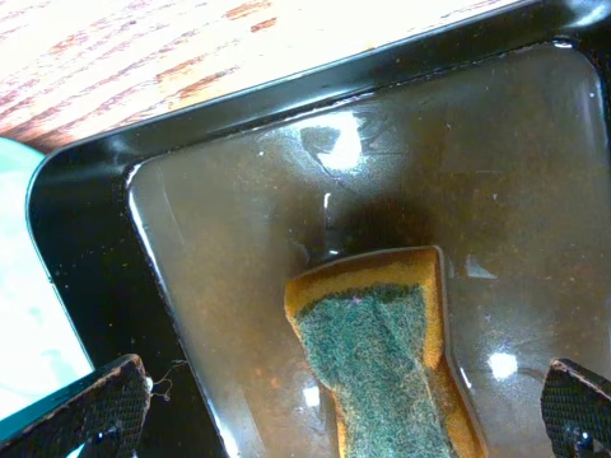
Input: What's the length of the vector from the spot at pixel column 276, row 261 to the spot at pixel column 247, row 433? I need it in m. Just the number.
Output: 0.085
Input: What's the length of the vector from the spot at pixel column 303, row 163 to the spot at pixel column 75, row 395? I need it in m. Just the number.
Output: 0.098
Input: What's the length of the vector from the spot at pixel column 102, row 104 to the spot at pixel column 211, row 92? I need it in m. Just the number.
Output: 0.044
Input: how far away is the spot at pixel column 349, row 299 from the camera in this shot
I need it in m. Just the number.
Output: 0.128
Input: Need depth of the spot at pixel column 211, row 92 from the camera. I need it in m. Just the number.
Output: 0.154
